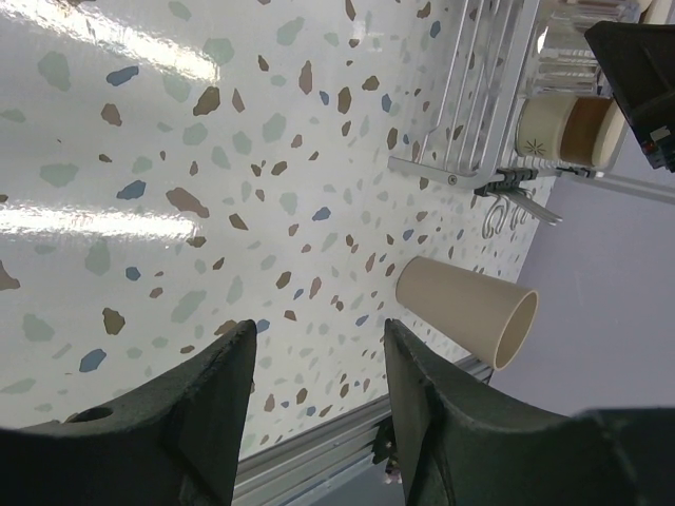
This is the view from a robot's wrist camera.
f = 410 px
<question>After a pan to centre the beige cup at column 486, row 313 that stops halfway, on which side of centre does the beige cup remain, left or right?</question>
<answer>Right.</answer>
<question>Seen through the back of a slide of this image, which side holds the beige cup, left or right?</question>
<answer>Left.</answer>
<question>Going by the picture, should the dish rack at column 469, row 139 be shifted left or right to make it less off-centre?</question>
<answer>Left.</answer>
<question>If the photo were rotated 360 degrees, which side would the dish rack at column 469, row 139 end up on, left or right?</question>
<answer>Right.</answer>
